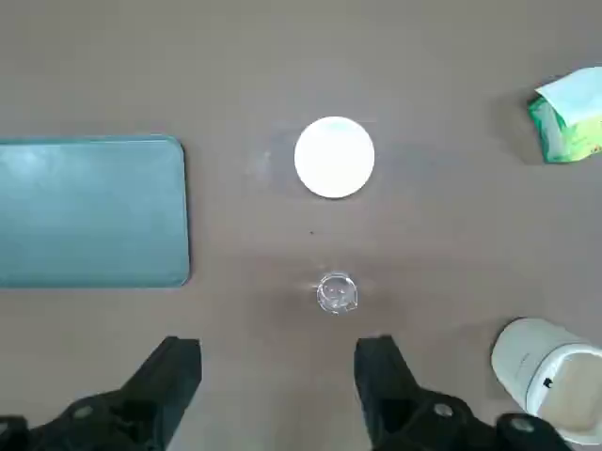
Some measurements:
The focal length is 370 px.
Query: Before I do anything, I need to know how wide the measuring cup is. (Unit: centimeters) Leave out the unit.
Result: 7.0
Query: Tell me how far it is between the grey tray at [89, 211] and the white bowl at [333, 158]. (Unit: centimeters) Leave out the unit.
Result: 41.4
Query: From where this photo was taken, how far away is the white bowl? (Unit: centimeters) Leave out the unit.
Result: 57.9
